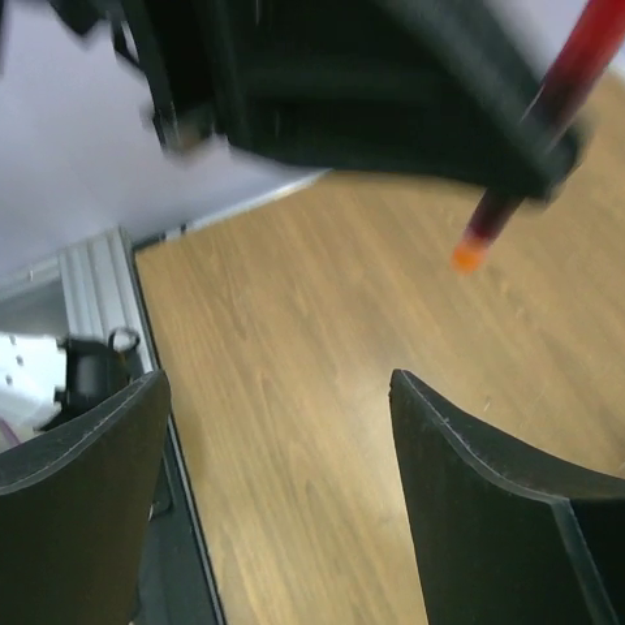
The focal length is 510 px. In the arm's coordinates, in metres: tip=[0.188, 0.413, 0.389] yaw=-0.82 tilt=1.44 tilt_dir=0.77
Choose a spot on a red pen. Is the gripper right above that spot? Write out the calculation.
Red pen: at (603, 26)
Where the gripper would land: (353, 554)
Offset right in the image: about 0.074 m
Offset up in the image: about 0.031 m
Image right, in the arm's axes = (cos(yaw), sin(yaw)) = (cos(-0.82), sin(-0.82)) = (0.682, -0.731)
Image up, in the arm's axes = (-sin(yaw), cos(yaw)) = (0.731, 0.682)
Move = offset right * image right + offset up * image up = 0.074 * (0.682, -0.731) + 0.031 * (0.731, 0.682) = (0.073, -0.033) m
New position = tip + move = (0.188, 0.413) + (0.073, -0.033) = (0.261, 0.380) m
Length of the move = sqrt(0.073^2 + (-0.033)^2) = 0.080 m
Lined up (within 0.02 m)? 0.080 >= 0.02, so no
